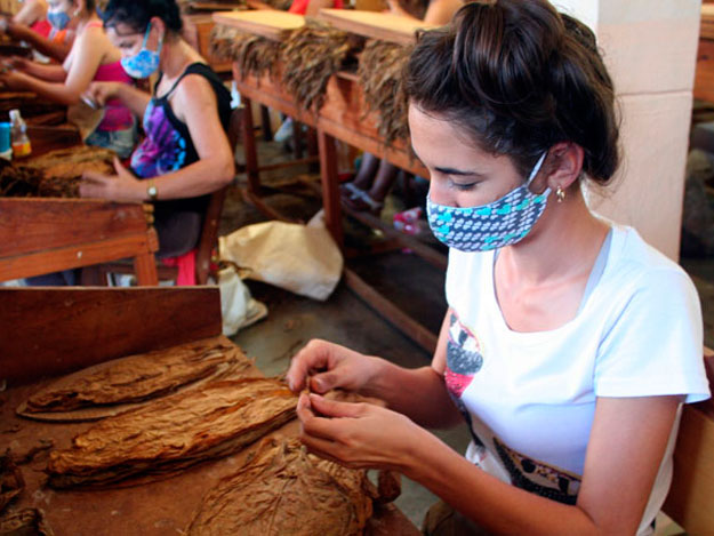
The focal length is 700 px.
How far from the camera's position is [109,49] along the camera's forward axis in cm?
441

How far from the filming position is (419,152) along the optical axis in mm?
1269

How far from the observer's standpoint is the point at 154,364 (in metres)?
1.56

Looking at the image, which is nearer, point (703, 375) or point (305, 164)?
point (703, 375)

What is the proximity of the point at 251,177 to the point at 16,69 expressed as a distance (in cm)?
189

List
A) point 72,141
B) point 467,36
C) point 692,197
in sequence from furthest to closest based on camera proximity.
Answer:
point 692,197 → point 72,141 → point 467,36

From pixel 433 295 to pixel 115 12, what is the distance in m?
2.35

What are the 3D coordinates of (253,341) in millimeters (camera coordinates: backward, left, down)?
(-3791, 564, 397)

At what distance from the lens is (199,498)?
119 cm

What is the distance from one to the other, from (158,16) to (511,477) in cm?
252

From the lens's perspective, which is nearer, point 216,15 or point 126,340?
point 126,340

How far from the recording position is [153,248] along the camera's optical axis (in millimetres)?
2635

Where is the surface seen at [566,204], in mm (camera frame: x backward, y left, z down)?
(-1303, -392, -120)

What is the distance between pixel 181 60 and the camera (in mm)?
3171

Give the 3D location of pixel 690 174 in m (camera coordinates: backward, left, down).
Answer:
(-4.63, -2.23, -0.63)

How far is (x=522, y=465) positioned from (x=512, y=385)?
18cm

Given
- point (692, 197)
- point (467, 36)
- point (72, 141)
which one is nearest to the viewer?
point (467, 36)

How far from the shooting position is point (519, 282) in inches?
56.0

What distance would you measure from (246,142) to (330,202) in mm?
1697

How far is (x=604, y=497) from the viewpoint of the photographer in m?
1.17

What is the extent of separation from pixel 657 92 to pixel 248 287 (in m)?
2.89

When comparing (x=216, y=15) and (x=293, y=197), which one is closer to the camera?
(x=216, y=15)

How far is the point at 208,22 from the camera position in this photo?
653 centimetres
